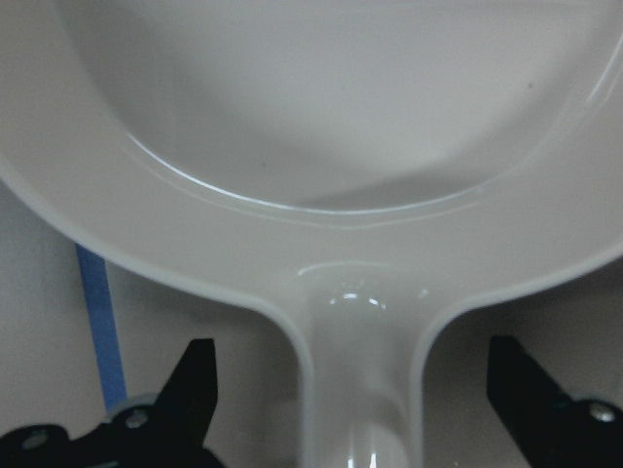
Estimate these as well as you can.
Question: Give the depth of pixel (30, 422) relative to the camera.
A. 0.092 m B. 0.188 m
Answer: B

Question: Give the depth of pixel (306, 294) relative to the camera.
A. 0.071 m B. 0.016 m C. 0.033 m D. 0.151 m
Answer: D

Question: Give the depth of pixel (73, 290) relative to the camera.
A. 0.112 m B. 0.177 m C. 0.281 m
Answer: B

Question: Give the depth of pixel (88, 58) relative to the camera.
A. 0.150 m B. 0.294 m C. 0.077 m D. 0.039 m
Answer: A

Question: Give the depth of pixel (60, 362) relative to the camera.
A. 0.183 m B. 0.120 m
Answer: A

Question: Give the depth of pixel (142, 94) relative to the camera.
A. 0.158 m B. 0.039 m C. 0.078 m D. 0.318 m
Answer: A

